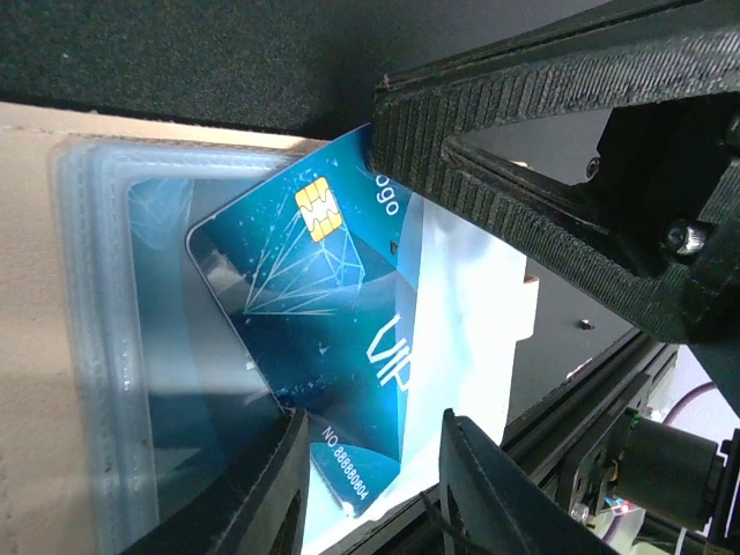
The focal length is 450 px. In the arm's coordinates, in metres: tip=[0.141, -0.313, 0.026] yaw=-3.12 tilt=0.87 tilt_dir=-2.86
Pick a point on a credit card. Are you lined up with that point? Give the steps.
Credit card: at (328, 335)
Where the gripper would land if it went straight down: (327, 413)
Offset right in the image ~ -0.001 m
Offset up in the image ~ 0.020 m
Image right, in the arm's axes = (cos(yaw), sin(yaw)) = (cos(-3.12), sin(-3.12)) = (-1.000, -0.022)
Image up, in the arm's axes = (-sin(yaw), cos(yaw)) = (0.022, -1.000)
Move = offset right * image right + offset up * image up = -0.001 * (-1.000, -0.022) + 0.020 * (0.022, -1.000) = (0.001, -0.020) m
Goal = tip + move = (0.141, -0.313) + (0.001, -0.020) = (0.142, -0.333) m
Length of the move = sqrt(0.001**2 + (-0.020)**2) = 0.02002 m
Lined up (within 0.02 m)? 0.02002 >= 0.02, so no
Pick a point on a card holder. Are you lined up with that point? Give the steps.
Card holder: at (106, 312)
Where the gripper would land if it went straight down: (327, 413)
Offset right in the image ~ -0.042 m
Offset up in the image ~ 0.035 m
Image right, in the arm's axes = (cos(yaw), sin(yaw)) = (cos(-3.12), sin(-3.12)) = (-1.000, -0.022)
Image up, in the arm's axes = (-sin(yaw), cos(yaw)) = (0.022, -1.000)
Move = offset right * image right + offset up * image up = -0.042 * (-1.000, -0.022) + 0.035 * (0.022, -1.000) = (0.043, -0.034) m
Goal = tip + move = (0.141, -0.313) + (0.043, -0.034) = (0.184, -0.347) m
Length of the move = sqrt(0.043**2 + (-0.034)**2) = 0.055 m
Lined up (within 0.02 m)? 0.055 >= 0.02, so no
